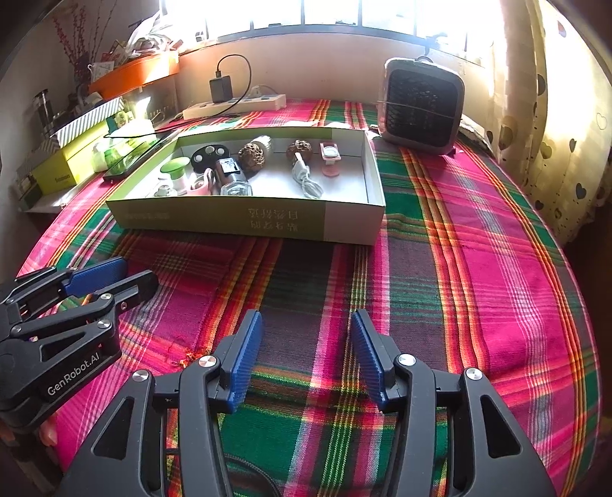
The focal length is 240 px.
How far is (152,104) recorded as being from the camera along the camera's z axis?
0.44 metres

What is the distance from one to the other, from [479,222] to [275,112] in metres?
0.41

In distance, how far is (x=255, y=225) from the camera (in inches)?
6.36

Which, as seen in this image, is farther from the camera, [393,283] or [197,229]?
[197,229]

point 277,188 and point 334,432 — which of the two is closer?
point 334,432

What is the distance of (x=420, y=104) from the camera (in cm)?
23.0

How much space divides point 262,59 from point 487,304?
680 mm

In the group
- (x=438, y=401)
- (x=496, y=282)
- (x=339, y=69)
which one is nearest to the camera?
(x=438, y=401)

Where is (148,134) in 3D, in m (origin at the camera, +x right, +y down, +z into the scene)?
(-0.296, -0.233, 0.331)

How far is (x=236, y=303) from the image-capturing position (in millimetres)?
136

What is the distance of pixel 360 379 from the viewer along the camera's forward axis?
0.10 metres

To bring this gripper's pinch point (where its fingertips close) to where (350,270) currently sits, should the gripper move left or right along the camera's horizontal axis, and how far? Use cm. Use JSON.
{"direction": "right", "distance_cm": 2.9}

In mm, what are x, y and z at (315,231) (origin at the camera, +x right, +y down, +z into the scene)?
(8, -17, 160)

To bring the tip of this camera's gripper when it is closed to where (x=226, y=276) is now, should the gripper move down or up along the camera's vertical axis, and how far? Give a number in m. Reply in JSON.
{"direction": "up", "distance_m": 0.023}

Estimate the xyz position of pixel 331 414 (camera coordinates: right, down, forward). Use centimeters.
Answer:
(1.3, 7.5, 9.4)

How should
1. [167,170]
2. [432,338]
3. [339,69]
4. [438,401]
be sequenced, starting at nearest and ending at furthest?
[438,401] < [432,338] < [167,170] < [339,69]

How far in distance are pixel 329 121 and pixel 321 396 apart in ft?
1.28

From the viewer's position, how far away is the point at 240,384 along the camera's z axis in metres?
0.07

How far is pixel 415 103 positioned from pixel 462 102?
7.0 centimetres

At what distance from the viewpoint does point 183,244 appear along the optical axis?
17.0 centimetres

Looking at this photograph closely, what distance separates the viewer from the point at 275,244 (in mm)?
168

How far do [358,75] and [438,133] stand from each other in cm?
35.1

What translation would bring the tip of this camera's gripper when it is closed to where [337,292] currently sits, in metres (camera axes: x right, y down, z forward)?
(0.019, -0.015, 0.011)

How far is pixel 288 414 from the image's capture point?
9.4 centimetres

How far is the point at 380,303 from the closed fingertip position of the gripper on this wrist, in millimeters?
46

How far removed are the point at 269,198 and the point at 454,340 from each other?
14.4 centimetres

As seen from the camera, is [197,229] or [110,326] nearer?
[110,326]
